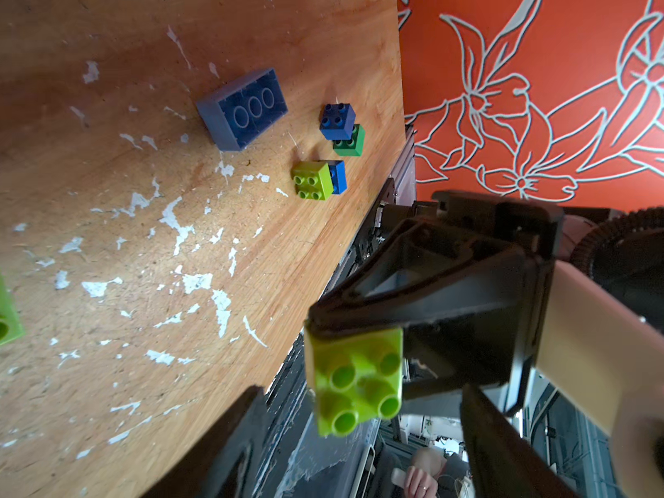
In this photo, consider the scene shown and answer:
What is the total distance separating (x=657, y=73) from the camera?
436 millimetres

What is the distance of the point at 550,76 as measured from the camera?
506mm

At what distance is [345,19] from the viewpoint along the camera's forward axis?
0.335 meters

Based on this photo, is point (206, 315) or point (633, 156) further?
point (633, 156)

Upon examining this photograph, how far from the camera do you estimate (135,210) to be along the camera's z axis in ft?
0.553

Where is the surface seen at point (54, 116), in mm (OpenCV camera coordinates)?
(-121, -55, 135)

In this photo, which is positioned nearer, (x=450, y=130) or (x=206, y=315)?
(x=206, y=315)

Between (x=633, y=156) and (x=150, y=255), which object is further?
(x=633, y=156)

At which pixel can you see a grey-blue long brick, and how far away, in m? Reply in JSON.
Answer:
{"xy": [240, 107], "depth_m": 0.194}

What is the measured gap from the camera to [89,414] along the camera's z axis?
0.165 meters

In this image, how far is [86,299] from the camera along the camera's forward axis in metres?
0.156

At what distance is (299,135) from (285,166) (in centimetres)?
3.7

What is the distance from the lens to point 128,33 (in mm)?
153

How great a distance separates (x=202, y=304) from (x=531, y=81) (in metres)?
0.695

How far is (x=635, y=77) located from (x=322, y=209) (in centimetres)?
63.6

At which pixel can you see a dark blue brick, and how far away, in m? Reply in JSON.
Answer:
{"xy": [338, 122], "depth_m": 0.306}

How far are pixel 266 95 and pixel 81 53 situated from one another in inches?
4.15

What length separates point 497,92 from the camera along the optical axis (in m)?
0.565

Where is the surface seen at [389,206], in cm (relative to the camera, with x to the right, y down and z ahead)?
(11.3, -7.7, 53.2)
